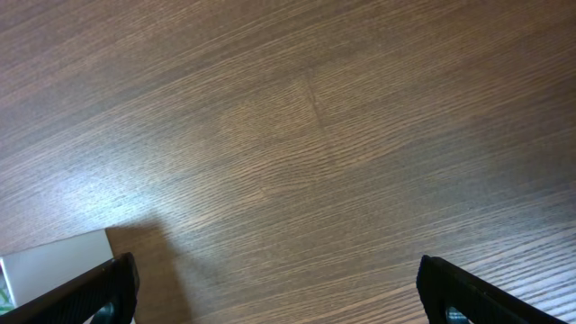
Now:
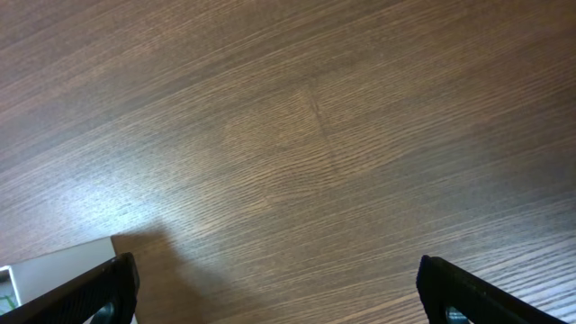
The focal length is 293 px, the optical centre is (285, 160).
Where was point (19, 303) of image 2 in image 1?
[12, 297]
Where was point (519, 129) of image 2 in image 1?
[517, 120]
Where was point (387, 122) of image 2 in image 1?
[384, 114]
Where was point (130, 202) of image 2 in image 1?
[124, 194]
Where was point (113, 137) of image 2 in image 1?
[107, 128]
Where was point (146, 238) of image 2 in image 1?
[141, 231]
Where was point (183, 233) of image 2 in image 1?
[178, 225]
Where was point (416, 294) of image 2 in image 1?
[412, 286]
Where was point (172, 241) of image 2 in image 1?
[167, 233]
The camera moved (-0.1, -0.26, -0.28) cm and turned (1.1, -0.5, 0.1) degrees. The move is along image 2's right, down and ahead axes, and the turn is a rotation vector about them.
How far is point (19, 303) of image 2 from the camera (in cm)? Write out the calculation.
In image 1: (12, 297)
Lens distortion: small
With the camera's turn undone = (12, 297) rotated by (-1.1, 0.5, -0.1) degrees = (15, 303)
Disparity in x = 15 − 19 = -4 px, too small to triangulate
Estimated depth ≈ 20.5 cm
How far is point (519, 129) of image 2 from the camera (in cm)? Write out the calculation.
In image 1: (517, 120)
Lens distortion: small
With the camera's turn undone = (517, 120) rotated by (-1.1, 0.5, -0.1) degrees = (521, 125)
Disparity in y = 125 − 129 = -4 px, too small to triangulate
Estimated depth ≈ 26.5 cm
